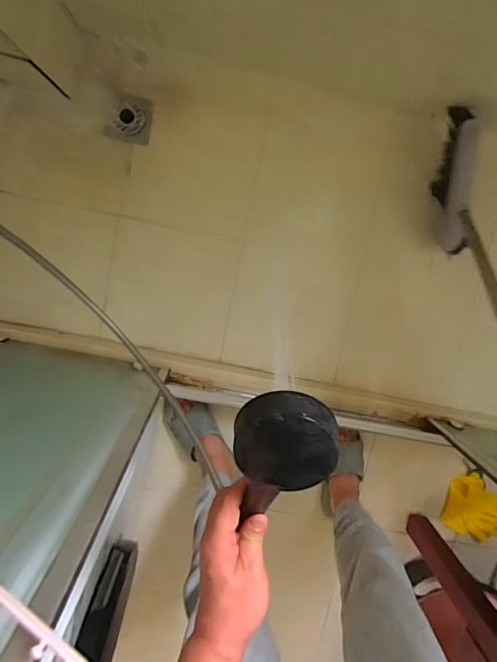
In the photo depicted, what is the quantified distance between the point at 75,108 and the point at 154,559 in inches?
44.84

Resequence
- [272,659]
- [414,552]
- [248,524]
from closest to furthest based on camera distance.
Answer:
[248,524]
[272,659]
[414,552]

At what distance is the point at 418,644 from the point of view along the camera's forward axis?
598mm

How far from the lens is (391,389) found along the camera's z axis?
1.13 metres

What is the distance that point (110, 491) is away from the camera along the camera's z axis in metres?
0.50

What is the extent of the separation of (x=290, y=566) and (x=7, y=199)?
118.7cm

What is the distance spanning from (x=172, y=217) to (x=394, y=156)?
56.3cm

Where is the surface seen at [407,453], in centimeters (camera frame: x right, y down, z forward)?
(44.6, 34.2, 119.5)

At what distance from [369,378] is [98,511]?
0.82 metres

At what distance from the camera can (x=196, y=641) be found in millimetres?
382

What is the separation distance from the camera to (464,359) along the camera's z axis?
3.670ft

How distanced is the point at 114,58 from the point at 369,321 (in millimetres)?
871

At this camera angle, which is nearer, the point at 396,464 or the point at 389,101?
the point at 389,101

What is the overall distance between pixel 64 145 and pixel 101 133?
3.44 inches

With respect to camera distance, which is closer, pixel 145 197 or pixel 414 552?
pixel 145 197

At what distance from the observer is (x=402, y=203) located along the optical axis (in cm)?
103.5

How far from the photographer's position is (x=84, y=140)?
0.96m

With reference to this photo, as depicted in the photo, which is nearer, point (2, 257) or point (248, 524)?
point (248, 524)

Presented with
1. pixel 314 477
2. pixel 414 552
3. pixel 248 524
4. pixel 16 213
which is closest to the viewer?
pixel 314 477

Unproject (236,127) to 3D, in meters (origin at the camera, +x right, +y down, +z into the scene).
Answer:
(-0.029, -0.478, 0.969)

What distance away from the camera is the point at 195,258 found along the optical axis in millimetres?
1065

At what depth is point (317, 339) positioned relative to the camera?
110.6cm

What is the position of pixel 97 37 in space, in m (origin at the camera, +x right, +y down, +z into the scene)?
(-0.326, -0.635, 0.888)
